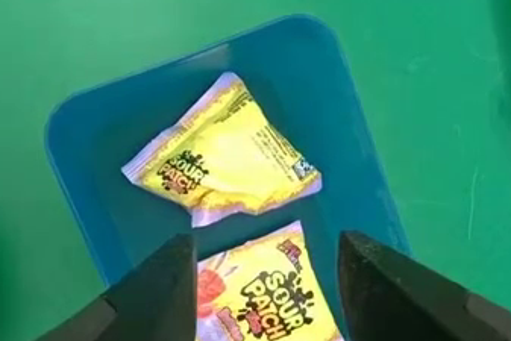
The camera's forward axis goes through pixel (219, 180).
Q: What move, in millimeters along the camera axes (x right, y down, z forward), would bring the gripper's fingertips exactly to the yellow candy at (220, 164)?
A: (-8, -25, 124)
